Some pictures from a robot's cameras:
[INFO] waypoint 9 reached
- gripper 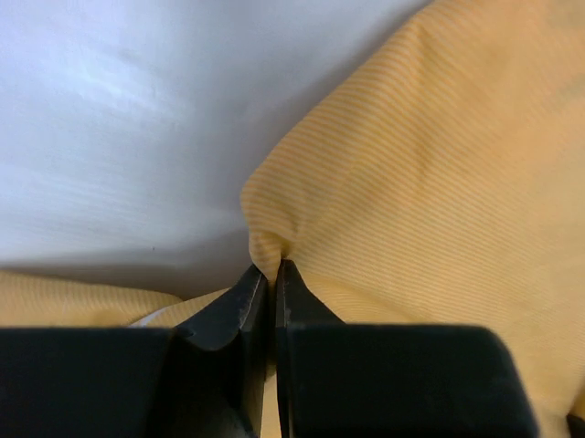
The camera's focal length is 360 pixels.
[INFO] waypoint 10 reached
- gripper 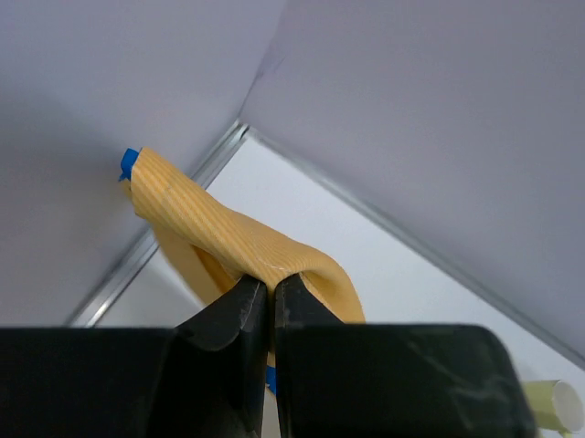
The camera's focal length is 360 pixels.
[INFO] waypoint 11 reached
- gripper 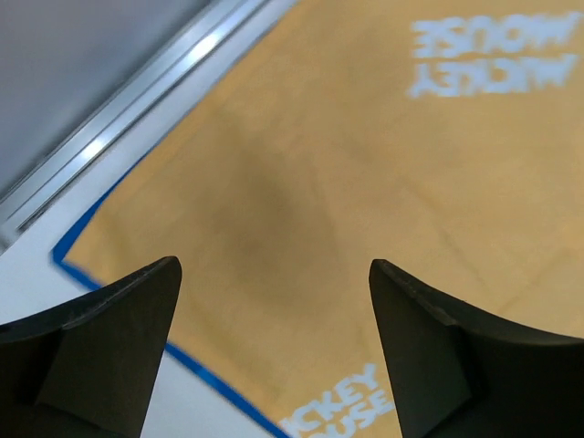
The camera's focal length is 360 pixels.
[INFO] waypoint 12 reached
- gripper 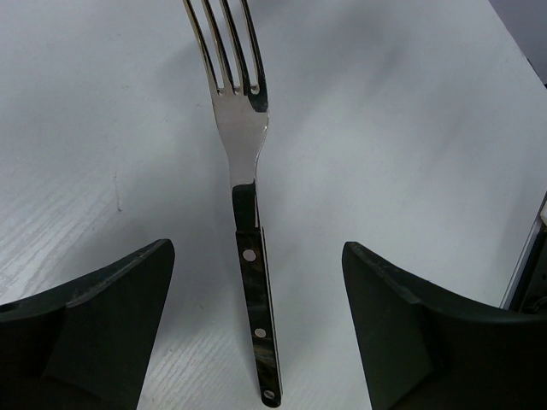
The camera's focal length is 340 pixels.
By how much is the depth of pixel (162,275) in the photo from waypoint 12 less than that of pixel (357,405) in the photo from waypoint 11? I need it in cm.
16.6 centimetres.
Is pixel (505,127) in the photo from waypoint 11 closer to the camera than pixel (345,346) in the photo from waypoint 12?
No.
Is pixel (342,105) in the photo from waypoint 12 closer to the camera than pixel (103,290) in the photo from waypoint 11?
No.
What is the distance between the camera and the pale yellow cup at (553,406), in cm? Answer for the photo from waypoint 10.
60.1 centimetres.
